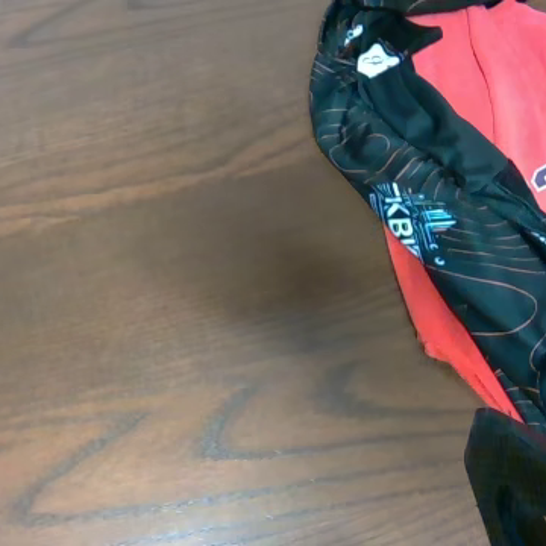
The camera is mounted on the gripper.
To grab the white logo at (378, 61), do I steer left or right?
Looks like right.

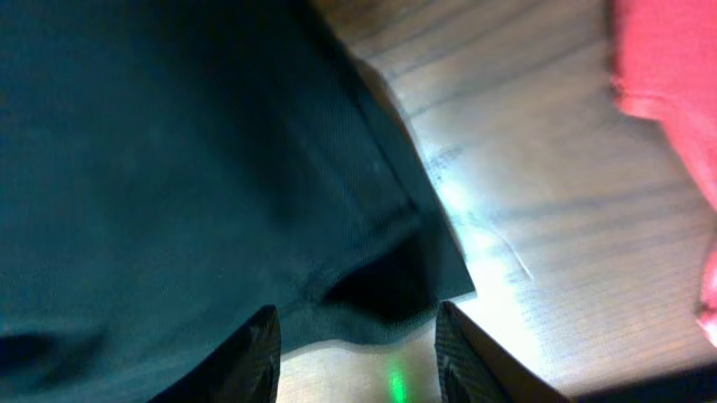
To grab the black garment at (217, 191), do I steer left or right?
Looks like left.

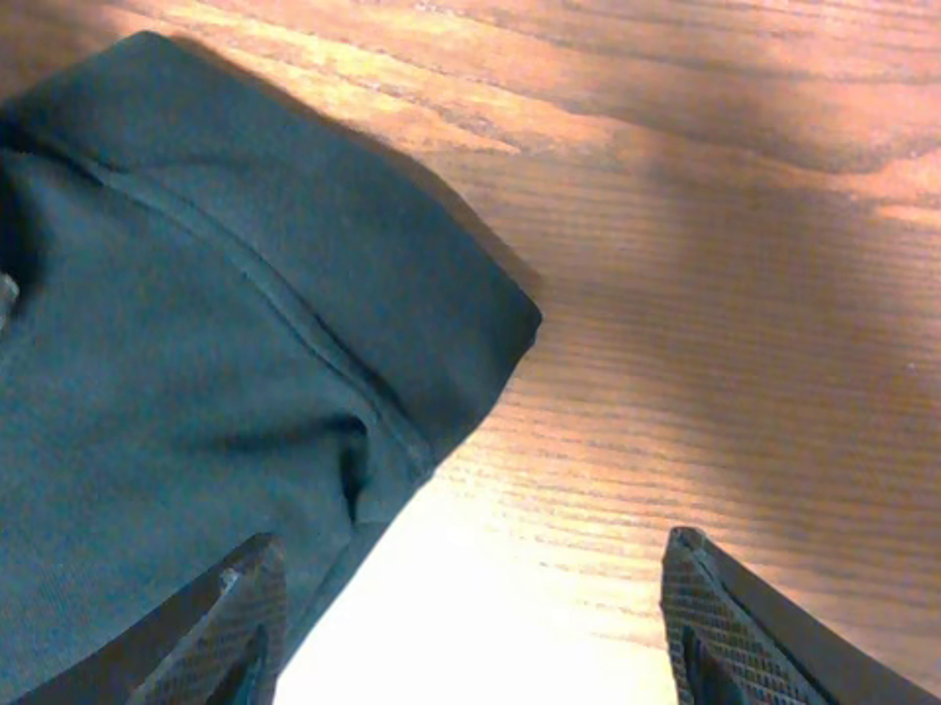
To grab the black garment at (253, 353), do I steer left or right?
Looks like left.

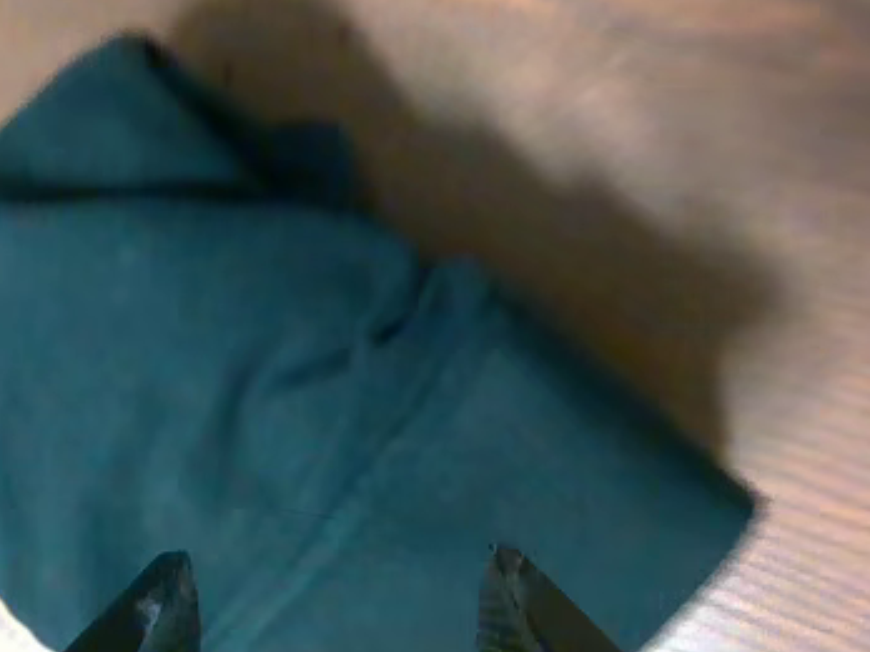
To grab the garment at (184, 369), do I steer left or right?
Looks like left.

